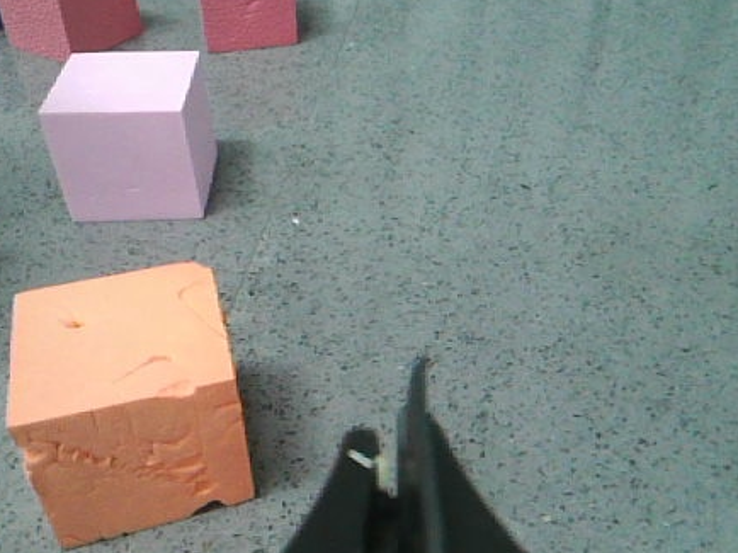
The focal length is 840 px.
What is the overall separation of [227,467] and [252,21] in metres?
0.355

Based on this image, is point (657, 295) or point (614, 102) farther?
point (614, 102)

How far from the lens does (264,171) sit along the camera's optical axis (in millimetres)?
440

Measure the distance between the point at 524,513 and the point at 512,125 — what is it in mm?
256

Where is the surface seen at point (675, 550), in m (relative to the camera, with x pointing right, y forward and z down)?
(0.097, 0.267, 0.086)

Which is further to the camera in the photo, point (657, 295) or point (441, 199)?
point (441, 199)

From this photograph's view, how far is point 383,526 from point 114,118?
12.40 inches

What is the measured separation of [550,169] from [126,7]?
1.001 feet

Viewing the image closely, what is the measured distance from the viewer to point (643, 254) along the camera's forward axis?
1.252 ft

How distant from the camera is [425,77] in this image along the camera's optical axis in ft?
1.707

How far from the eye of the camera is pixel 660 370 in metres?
0.326

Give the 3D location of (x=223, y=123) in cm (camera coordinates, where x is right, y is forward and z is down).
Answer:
(-8.3, 47.8, -8.7)

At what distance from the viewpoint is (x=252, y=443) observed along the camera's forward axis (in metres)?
0.302

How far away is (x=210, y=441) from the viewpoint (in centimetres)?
25.9

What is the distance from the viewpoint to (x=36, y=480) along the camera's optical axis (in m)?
0.248

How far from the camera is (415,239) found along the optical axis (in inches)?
15.47

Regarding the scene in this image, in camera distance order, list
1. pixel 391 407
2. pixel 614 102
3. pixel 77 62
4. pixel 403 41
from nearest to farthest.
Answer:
pixel 391 407, pixel 77 62, pixel 614 102, pixel 403 41

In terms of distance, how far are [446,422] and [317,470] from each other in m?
0.051

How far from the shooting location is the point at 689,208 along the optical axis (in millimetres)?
408

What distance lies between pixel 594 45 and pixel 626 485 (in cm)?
35.4

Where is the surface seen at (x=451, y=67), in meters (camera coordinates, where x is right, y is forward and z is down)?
(0.053, 0.530, -0.133)

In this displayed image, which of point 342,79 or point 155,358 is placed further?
point 342,79

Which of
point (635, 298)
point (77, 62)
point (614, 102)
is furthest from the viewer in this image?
point (614, 102)
